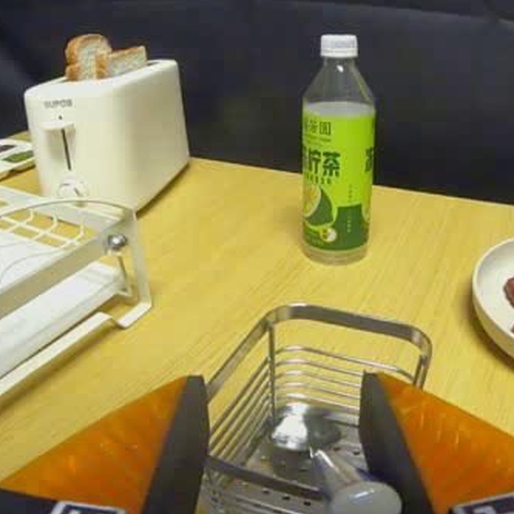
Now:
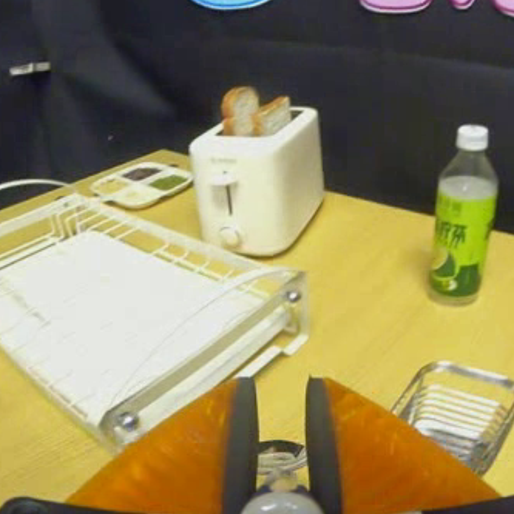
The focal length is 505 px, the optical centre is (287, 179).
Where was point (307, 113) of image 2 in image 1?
[165, 63]
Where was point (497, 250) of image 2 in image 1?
[385, 203]
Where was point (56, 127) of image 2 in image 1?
out of view
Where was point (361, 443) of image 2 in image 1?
on the gripper
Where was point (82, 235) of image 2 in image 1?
out of view
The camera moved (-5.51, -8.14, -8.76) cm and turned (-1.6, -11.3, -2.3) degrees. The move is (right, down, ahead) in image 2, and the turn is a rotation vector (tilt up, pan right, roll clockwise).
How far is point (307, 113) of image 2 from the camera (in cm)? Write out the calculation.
Match in image 1: (165, 63)
Lens distortion: too large to triangulate
Depth ~ 69.6 cm
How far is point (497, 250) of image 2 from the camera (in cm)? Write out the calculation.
Match in image 1: (385, 203)
Lens distortion: too large to triangulate
Depth ~ 61.6 cm
